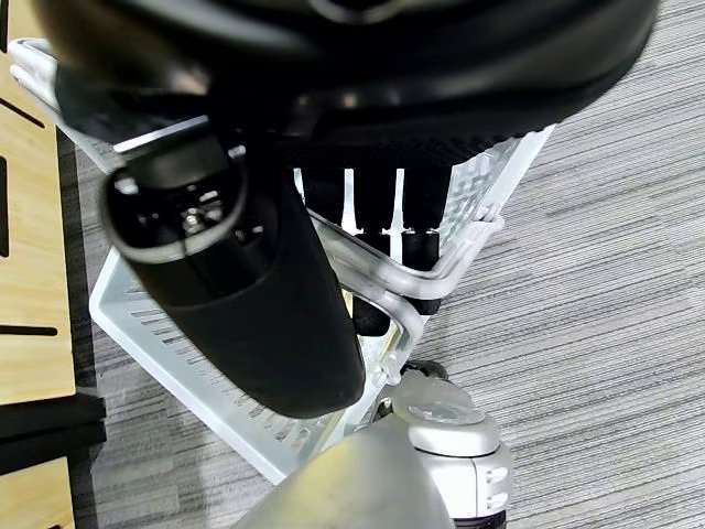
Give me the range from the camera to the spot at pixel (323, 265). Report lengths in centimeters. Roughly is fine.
~7 centimeters
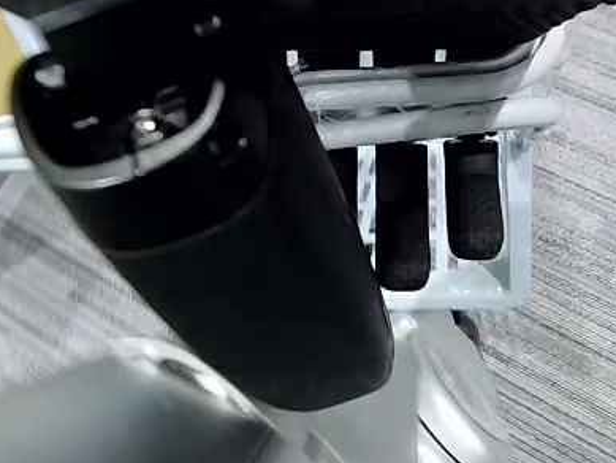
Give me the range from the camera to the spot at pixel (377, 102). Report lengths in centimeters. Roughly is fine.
~11 centimeters
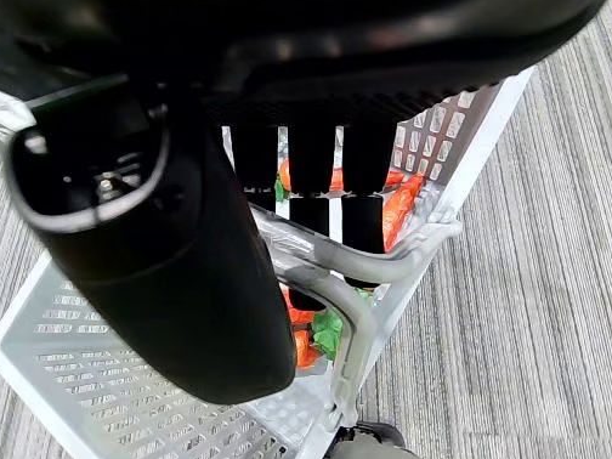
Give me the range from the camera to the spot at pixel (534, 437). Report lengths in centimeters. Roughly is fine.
~54 centimeters
